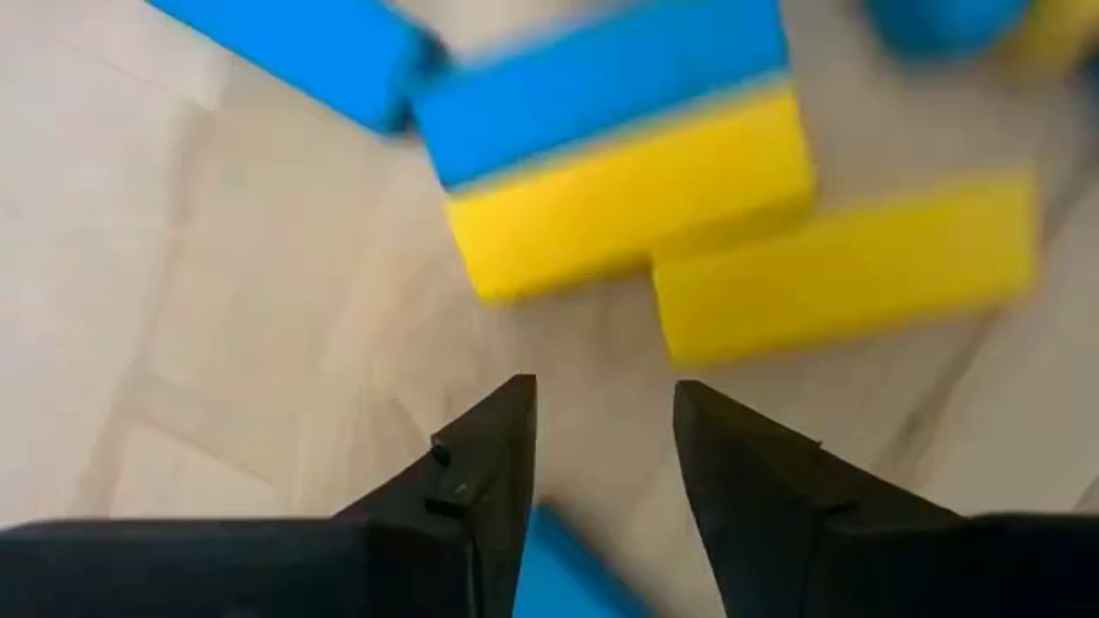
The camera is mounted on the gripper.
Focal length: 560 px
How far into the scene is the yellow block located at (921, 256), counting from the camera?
11.4 centimetres
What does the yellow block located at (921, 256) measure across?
2.6 centimetres
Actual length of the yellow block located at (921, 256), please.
7.6 centimetres
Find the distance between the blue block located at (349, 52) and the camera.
11.7 centimetres
